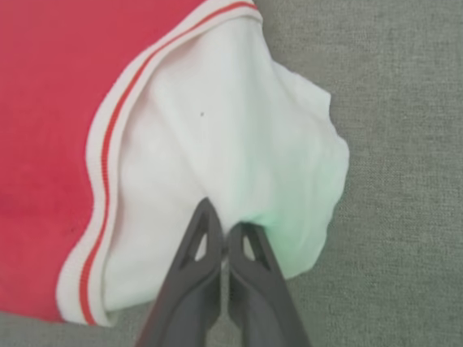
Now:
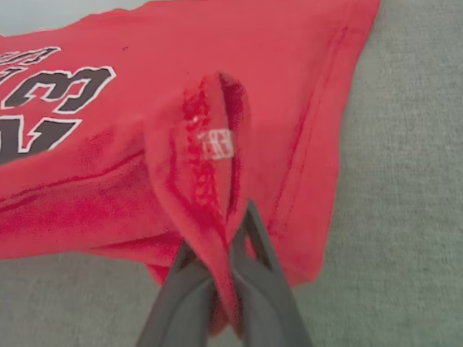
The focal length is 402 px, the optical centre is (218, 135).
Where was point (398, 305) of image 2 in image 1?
[375, 6]
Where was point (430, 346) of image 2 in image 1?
[394, 26]
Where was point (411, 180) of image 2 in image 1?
out of view
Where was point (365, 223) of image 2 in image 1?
out of view
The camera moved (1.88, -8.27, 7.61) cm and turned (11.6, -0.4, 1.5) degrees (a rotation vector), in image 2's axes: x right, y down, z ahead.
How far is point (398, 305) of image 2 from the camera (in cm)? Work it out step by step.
Same point in image 1: (375, 6)
Lens distortion: small
Corrected for the turn = (375, 6) rotated by (-11.6, 0.4, -1.5) degrees = (369, 87)
Parallax in y = 87 - 305 = -218 px
Pixels from centre = 87 - 135 = -48 px
Depth = (focal length * move down - pixels from centre * move ahead) / parallax = (402 * (-8.27) - (-48) * 7.61) / (-218) = (-3324.54 - (-365.28)) / (-218) = -2959.26 / (-218) = 13.6 cm
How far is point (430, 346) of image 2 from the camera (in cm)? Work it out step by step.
Same point in image 1: (394, 26)
Lens distortion: too large to triangulate
Estimated depth ~ 12.6 cm
